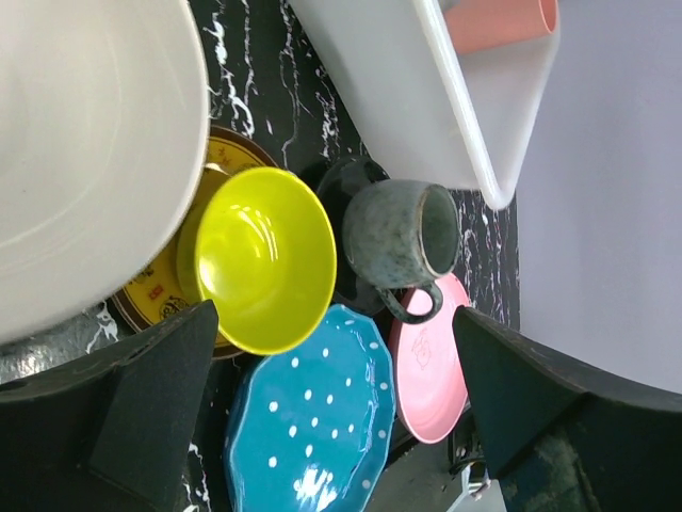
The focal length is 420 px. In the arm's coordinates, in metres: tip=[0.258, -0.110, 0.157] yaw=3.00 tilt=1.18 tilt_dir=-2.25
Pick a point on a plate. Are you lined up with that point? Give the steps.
Plate: pixel (311, 420)
Where the gripper would land, going straight down: (144, 300)
Gap right in the image ≈ 0.142 m
Gap up in the image ≈ -0.103 m
Image right, in the arm's axes = (cos(yaw), sin(yaw)) = (cos(3.00), sin(3.00)) = (-0.990, 0.141)
Image up, in the arm's axes = (-sin(yaw), cos(yaw)) = (-0.141, -0.990)
Move = gap right × image right + gap up × image up = 0.142 × (-0.990, 0.141) + (-0.103) × (-0.141, -0.990) = (-0.126, 0.122) m
New position = tip + move = (0.258, -0.110) + (-0.126, 0.122) = (0.132, 0.012) m
Length of the move = √((-0.126)² + 0.122²) = 0.175 m
Lined up (within 0.02 m)? 0.175 ≥ 0.02, so no
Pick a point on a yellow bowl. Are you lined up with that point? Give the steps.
Yellow bowl: pixel (257, 251)
Where the gripper would land, going straight down: (144, 300)
Gap right in the image ≈ 0.076 m
Gap up in the image ≈ 0.033 m
Image right, in the arm's axes = (cos(yaw), sin(yaw)) = (cos(3.00), sin(3.00)) = (-0.990, 0.141)
Image up, in the arm's axes = (-sin(yaw), cos(yaw)) = (-0.141, -0.990)
Move = gap right × image right + gap up × image up = 0.076 × (-0.990, 0.141) + 0.033 × (-0.141, -0.990) = (-0.080, -0.022) m
New position = tip + move = (0.258, -0.110) + (-0.080, -0.022) = (0.178, -0.132) m
Length of the move = √((-0.080)² + (-0.022)²) = 0.083 m
Lined up (within 0.02 m)? 0.083 ≥ 0.02, so no
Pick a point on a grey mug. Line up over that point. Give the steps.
Grey mug: pixel (401, 224)
Where the gripper would land, going straight down: (144, 300)
Gap right in the image ≈ 0.163 m
Gap up in the image ≈ 0.057 m
Image right, in the arm's axes = (cos(yaw), sin(yaw)) = (cos(3.00), sin(3.00)) = (-0.990, 0.141)
Image up, in the arm's axes = (-sin(yaw), cos(yaw)) = (-0.141, -0.990)
Move = gap right × image right + gap up × image up = 0.163 × (-0.990, 0.141) + 0.057 × (-0.141, -0.990) = (-0.169, -0.033) m
New position = tip + move = (0.258, -0.110) + (-0.169, -0.033) = (0.089, -0.143) m
Length of the move = √((-0.169)² + (-0.033)²) = 0.172 m
Lined up already (within 0.02 m)? 0.172 ≥ 0.02, so no
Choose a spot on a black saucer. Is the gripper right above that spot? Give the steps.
Black saucer: pixel (354, 173)
Where the gripper would land, going straight down: (144, 300)
Gap right in the image ≈ 0.181 m
Gap up in the image ≈ 0.111 m
Image right, in the arm's axes = (cos(yaw), sin(yaw)) = (cos(3.00), sin(3.00)) = (-0.990, 0.141)
Image up, in the arm's axes = (-sin(yaw), cos(yaw)) = (-0.141, -0.990)
Move = gap right × image right + gap up × image up = 0.181 × (-0.990, 0.141) + 0.111 × (-0.141, -0.990) = (-0.195, -0.084) m
New position = tip + move = (0.258, -0.110) + (-0.195, -0.084) = (0.063, -0.194) m
Length of the move = √((-0.195)² + (-0.084)²) = 0.212 m
Lined up (within 0.02 m)? 0.212 ≥ 0.02, so no
